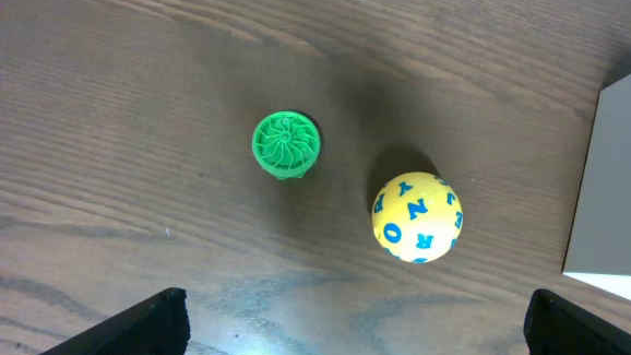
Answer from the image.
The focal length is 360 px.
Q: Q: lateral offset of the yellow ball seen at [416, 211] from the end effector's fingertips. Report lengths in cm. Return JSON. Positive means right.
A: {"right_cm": 4.3}
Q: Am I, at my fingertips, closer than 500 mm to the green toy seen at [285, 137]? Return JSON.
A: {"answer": true}
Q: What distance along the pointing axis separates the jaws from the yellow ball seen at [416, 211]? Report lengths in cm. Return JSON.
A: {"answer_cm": 13.2}
